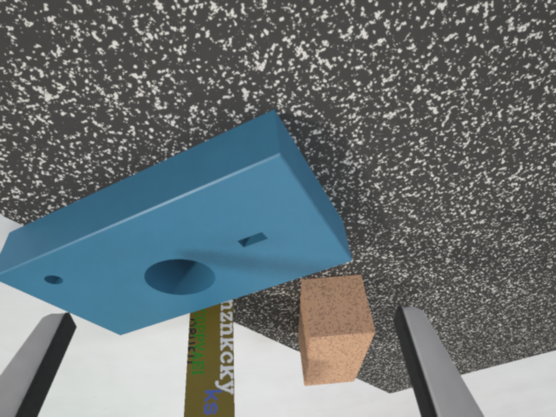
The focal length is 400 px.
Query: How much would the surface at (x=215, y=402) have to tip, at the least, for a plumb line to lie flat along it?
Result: 0 degrees
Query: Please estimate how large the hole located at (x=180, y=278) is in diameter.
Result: 0.025 m
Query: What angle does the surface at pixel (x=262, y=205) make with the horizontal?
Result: 0 degrees
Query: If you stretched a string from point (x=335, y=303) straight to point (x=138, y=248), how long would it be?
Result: 0.094 m
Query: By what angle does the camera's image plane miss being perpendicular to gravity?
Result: 50 degrees
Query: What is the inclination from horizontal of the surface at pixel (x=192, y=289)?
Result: 89 degrees
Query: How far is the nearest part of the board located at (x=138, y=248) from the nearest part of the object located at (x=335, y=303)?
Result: 0.032 m
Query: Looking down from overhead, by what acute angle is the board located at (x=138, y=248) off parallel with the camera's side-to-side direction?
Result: 26 degrees
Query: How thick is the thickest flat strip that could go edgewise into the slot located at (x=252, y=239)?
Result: 0.004 m
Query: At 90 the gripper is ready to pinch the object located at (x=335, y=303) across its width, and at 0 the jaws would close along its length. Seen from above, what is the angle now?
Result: 89 degrees
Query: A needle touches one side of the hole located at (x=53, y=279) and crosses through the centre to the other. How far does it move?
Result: 0.006 m
